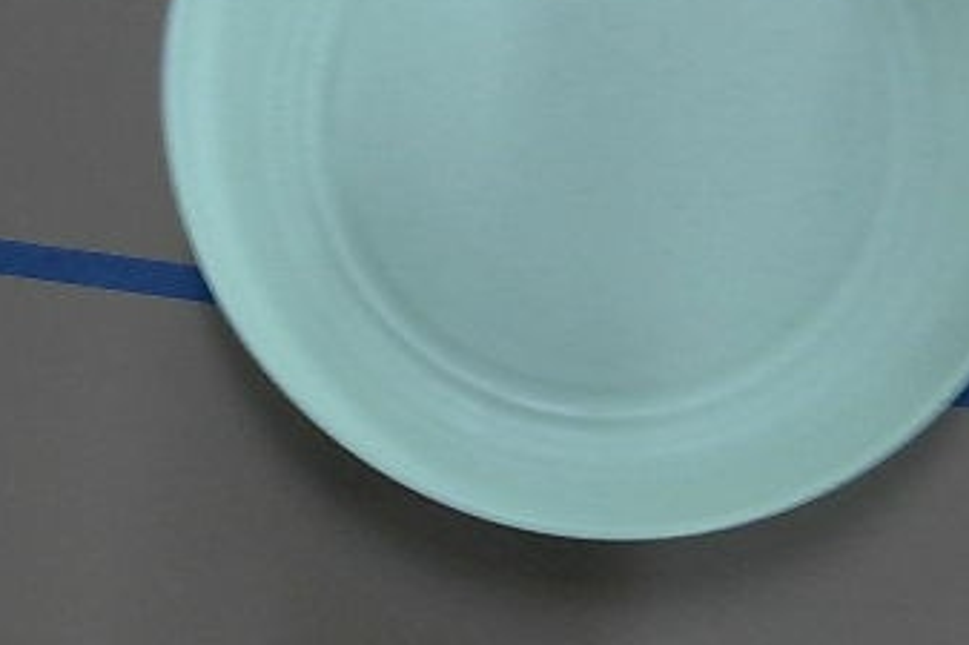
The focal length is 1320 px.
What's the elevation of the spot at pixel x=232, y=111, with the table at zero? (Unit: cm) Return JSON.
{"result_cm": 1.6}
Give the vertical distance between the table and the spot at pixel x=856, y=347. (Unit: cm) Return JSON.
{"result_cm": 1.9}
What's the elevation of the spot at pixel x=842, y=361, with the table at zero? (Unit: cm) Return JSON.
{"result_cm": 1.9}
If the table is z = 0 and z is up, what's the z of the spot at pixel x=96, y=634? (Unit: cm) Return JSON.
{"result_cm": 0.0}
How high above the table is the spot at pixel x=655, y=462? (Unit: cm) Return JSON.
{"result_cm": 1.6}
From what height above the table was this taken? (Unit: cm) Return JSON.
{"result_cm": 36.8}
